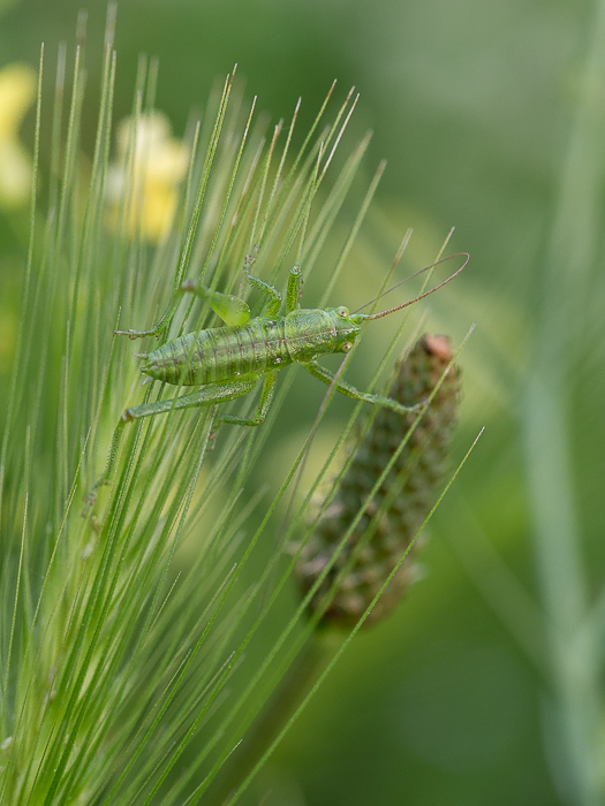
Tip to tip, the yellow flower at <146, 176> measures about 1.1 centimeters.
